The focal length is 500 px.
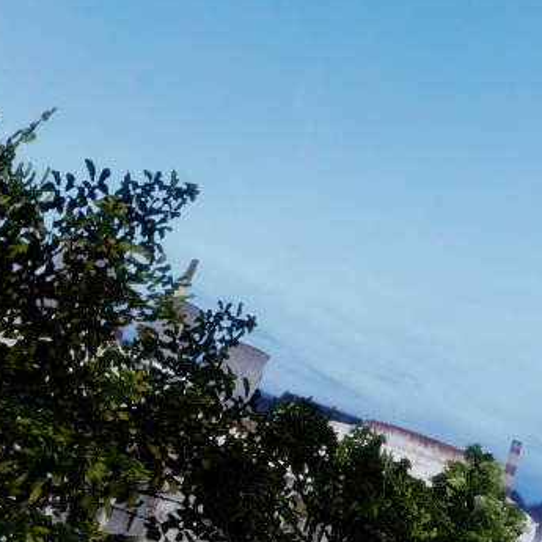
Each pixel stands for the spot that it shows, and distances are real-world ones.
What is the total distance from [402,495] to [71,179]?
10.8 meters

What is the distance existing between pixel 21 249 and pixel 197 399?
2.13 metres

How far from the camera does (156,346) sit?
22.2ft

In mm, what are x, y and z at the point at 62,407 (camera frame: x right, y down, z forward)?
(-1486, 983, 3385)

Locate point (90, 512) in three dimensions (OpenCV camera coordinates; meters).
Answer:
(-1.65, 2.22, 4.33)

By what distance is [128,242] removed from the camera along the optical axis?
169 inches

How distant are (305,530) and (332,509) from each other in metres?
35.9

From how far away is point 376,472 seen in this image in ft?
42.2

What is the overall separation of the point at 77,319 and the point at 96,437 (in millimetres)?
794

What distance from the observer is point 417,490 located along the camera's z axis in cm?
1232

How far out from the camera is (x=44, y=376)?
150 inches

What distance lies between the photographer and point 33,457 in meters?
3.29

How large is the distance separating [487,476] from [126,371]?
27.4 m

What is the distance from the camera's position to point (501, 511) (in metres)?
38.7

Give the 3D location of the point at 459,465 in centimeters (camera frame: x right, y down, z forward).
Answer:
(1003, 1071, 2760)

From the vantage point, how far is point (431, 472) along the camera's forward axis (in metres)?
57.6

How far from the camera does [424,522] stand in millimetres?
12402
